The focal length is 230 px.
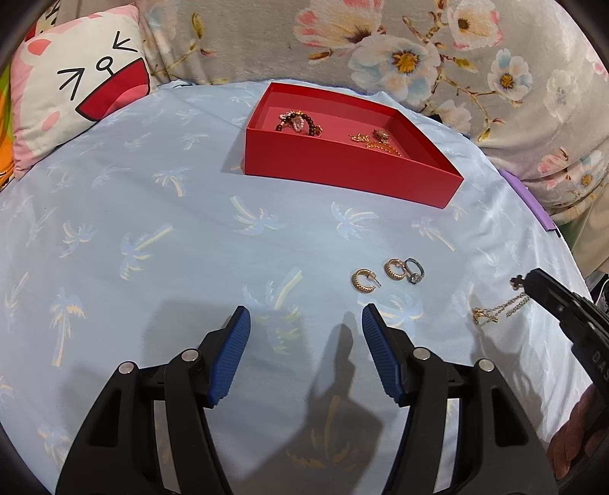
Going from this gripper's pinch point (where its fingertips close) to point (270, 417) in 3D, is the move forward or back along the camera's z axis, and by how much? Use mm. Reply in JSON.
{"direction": "back", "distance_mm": 39}

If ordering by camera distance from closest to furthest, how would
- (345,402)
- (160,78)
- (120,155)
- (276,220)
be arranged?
(345,402) < (276,220) < (120,155) < (160,78)

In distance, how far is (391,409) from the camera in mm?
101

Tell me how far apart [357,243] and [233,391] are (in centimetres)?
13.7

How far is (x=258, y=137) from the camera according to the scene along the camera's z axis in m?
0.184

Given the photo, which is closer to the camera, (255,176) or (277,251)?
(277,251)

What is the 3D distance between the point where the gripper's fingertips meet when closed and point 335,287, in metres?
0.030

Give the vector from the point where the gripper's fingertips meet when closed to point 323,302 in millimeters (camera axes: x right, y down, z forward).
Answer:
(12, -1, 11)

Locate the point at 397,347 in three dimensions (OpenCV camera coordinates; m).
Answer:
(0.036, 0.039, 0.080)

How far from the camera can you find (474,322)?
14.9 cm

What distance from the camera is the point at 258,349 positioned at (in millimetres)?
115

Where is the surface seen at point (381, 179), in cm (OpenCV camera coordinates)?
(7.8, -6.8, 22.1)

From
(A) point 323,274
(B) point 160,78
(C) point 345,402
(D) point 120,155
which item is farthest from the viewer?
(B) point 160,78

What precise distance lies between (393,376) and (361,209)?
0.541 feet

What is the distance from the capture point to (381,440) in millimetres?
88

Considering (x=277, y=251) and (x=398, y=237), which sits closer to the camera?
(x=277, y=251)

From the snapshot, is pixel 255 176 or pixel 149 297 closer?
pixel 149 297

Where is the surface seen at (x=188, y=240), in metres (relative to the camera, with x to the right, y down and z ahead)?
(-0.082, -0.004, 0.151)

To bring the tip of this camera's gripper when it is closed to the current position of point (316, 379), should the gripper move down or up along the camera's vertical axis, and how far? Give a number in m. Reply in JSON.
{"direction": "down", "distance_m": 0.035}

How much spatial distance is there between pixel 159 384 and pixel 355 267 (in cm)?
14.1

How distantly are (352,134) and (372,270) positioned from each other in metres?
0.262

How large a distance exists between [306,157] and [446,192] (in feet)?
0.551

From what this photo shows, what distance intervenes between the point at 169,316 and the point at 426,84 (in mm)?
661

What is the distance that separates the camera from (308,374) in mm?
111

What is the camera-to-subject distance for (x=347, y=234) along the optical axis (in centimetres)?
18.6

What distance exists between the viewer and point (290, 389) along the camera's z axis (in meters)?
0.104

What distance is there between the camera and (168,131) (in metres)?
0.258
